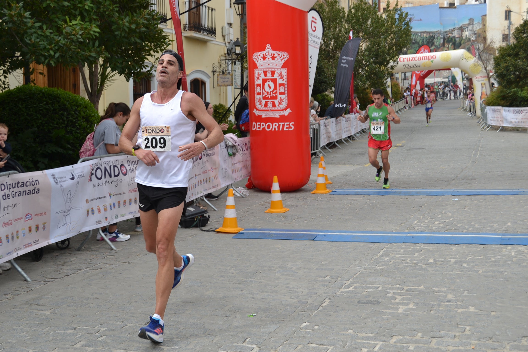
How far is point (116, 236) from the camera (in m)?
7.672
